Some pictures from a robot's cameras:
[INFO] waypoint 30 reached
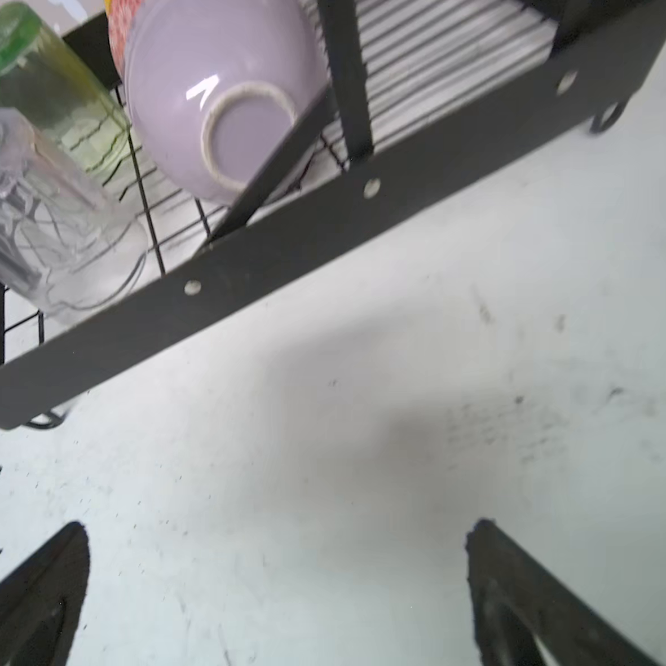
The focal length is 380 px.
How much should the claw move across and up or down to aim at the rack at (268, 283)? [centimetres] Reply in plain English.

The offset is 0.4 cm left and 1.3 cm up.

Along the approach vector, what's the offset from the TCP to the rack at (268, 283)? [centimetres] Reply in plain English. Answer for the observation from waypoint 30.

13.0 cm along the approach axis.

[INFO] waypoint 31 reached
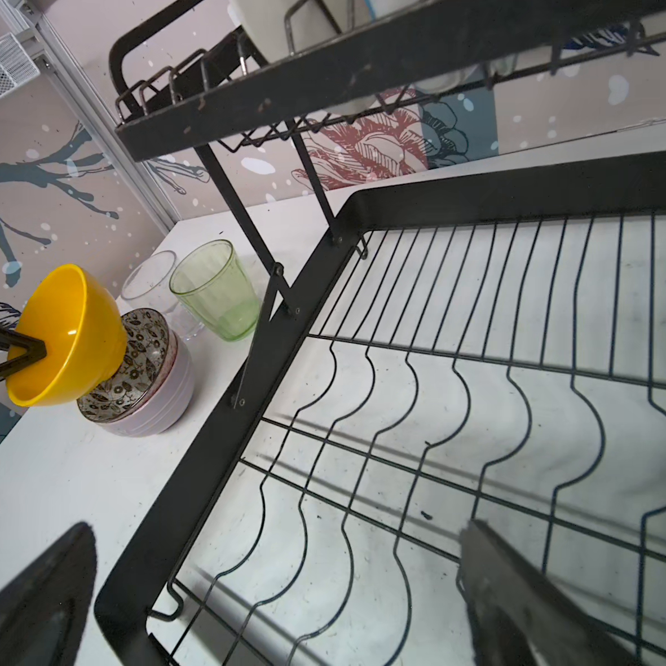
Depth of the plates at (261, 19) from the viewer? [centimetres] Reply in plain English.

13.2 cm, roughly.

